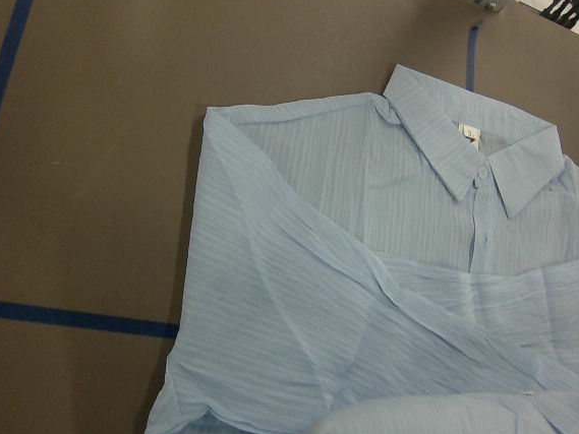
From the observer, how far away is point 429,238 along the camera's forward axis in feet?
1.383

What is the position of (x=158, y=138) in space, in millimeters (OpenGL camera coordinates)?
(-97, 58, -349)

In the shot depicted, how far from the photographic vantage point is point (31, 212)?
1.002 ft

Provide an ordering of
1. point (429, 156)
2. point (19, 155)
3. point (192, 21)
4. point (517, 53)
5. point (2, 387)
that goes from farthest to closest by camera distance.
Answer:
point (517, 53) → point (429, 156) → point (192, 21) → point (19, 155) → point (2, 387)

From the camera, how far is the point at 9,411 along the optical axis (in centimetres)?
27.7

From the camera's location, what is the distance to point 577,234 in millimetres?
494

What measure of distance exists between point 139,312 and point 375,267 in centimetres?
19.0

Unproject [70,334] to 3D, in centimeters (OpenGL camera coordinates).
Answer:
(-13.8, -7.5, -29.8)

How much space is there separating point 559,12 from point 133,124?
63.2 cm

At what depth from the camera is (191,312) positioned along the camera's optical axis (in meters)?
0.330

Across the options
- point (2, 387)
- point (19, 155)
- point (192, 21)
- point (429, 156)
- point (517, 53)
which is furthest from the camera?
point (517, 53)

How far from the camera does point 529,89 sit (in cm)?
51.7

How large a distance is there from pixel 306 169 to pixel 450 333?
186mm

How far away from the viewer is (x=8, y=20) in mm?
327

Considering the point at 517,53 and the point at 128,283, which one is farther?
the point at 517,53

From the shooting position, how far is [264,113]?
386 mm

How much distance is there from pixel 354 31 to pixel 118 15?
0.208 meters

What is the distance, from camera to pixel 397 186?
422 mm

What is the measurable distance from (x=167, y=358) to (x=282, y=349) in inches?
3.29

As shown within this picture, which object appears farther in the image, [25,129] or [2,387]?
[25,129]

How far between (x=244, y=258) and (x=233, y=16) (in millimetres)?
204

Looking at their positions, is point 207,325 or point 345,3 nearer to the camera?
point 207,325

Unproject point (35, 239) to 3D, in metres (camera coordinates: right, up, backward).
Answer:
(-0.163, -0.014, -0.303)
